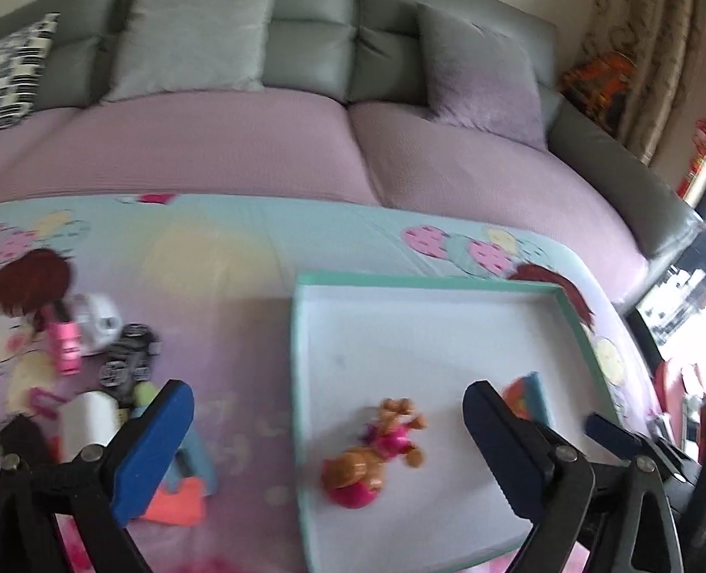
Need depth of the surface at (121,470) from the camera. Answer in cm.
About 5.5 cm.
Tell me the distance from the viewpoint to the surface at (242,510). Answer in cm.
About 16.5 cm.
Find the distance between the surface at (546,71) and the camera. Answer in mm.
About 878 mm.
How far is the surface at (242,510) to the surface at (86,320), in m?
About 0.175 m.
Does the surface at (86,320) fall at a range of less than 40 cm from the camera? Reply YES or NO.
YES.
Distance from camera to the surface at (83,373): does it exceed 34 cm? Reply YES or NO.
NO.
